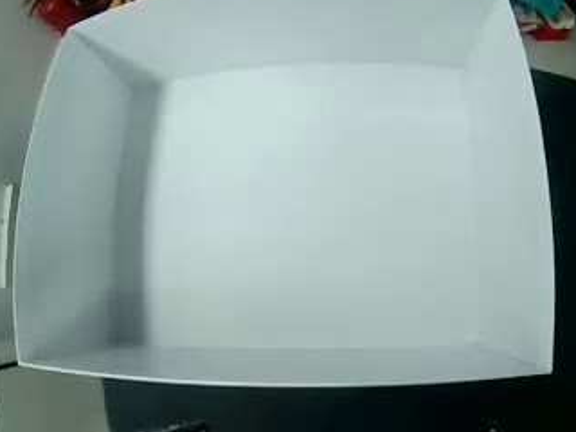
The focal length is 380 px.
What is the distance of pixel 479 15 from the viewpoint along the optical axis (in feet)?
0.882

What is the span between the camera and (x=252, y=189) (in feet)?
1.199

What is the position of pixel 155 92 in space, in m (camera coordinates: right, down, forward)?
(-0.155, -0.148, 0.410)

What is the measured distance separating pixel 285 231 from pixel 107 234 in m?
0.188

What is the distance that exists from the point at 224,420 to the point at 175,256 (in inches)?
6.59

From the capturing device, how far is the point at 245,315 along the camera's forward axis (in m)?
0.343

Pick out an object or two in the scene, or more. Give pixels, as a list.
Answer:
- box [281,364]

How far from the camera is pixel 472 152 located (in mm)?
335

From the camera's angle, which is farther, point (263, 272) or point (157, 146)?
point (157, 146)

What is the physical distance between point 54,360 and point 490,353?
0.343 metres

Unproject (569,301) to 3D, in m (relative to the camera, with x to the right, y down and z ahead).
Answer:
(0.280, 0.073, 0.298)

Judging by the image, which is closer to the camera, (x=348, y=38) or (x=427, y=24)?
(x=427, y=24)

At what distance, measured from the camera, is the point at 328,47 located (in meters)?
0.356

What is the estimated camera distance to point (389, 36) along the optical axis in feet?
1.073

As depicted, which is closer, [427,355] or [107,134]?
[427,355]

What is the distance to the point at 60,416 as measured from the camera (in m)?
0.972

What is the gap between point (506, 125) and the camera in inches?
9.88

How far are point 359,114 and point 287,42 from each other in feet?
0.336
